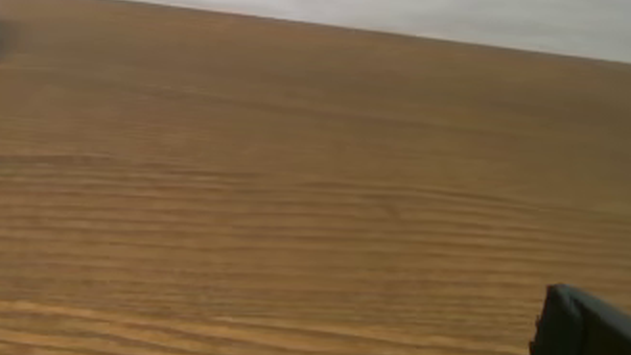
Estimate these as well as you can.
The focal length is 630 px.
Q: What's the distance to pixel (x=200, y=110) from the camera position (cm)?
A: Depth: 45.9 cm.
Q: What's the distance to pixel (x=85, y=175) from the camera position (cm)?
A: Depth: 37.3 cm.
Q: What's the distance to pixel (x=292, y=215) from the camera position (cm)?
A: Depth: 38.7 cm.
Q: What's the distance to pixel (x=447, y=275) from the camera position (cm)?
A: Depth: 37.7 cm.
